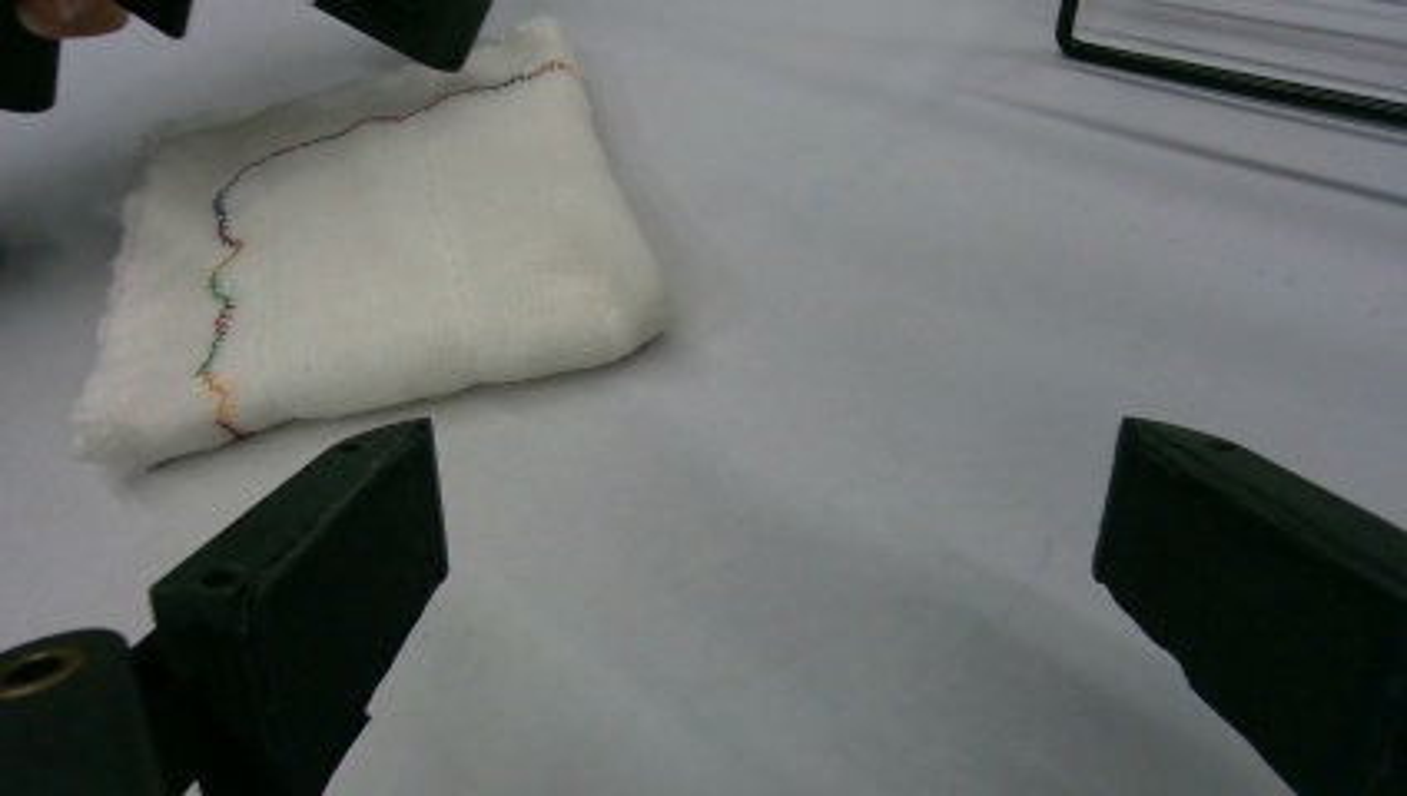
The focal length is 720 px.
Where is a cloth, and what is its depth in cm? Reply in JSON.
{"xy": [383, 257], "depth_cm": 17.7}
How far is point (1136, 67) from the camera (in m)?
0.19
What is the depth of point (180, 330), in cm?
18.0
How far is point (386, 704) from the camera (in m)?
0.13
